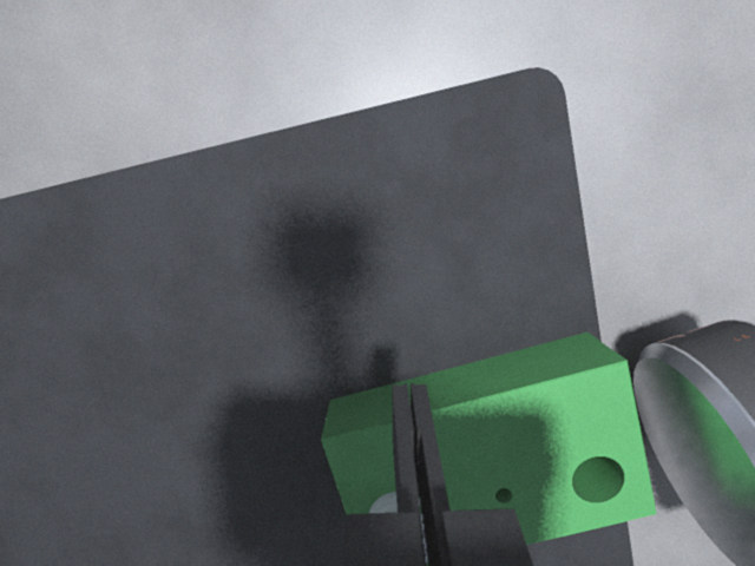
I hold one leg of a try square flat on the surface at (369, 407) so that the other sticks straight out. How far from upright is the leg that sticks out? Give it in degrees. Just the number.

90

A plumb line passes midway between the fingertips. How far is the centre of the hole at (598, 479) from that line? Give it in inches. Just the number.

3.4

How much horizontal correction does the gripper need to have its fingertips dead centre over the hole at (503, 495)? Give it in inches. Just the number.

2.6

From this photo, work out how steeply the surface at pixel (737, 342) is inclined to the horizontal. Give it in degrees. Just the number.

82

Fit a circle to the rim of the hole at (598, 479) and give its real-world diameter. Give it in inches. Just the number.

0.8

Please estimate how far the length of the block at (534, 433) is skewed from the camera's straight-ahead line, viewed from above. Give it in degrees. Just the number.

70

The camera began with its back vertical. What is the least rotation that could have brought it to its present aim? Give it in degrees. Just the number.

78

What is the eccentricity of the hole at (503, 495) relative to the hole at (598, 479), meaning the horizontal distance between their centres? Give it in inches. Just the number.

1.4

